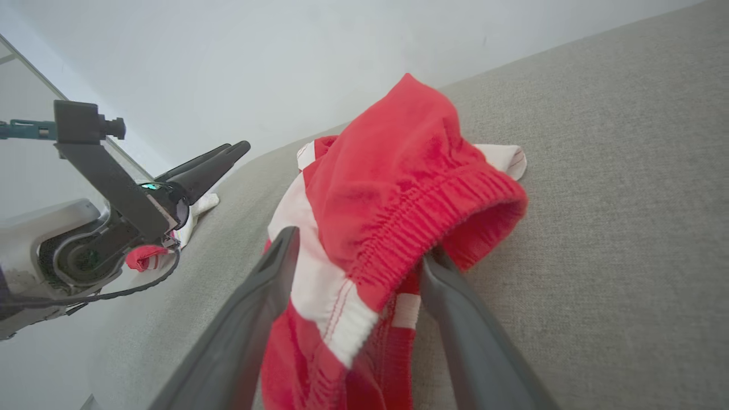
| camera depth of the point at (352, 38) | 53.7 centimeters. |
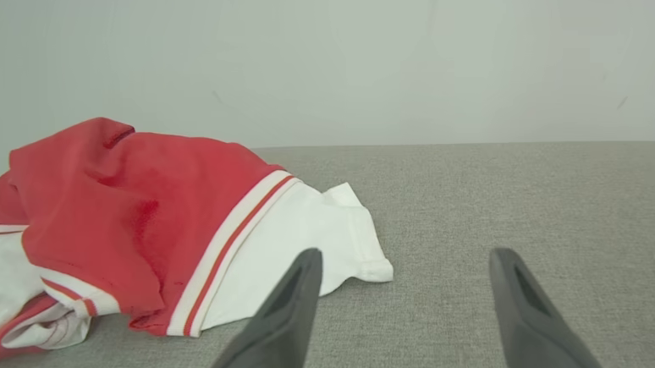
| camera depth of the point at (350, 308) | 23.8 centimeters. |
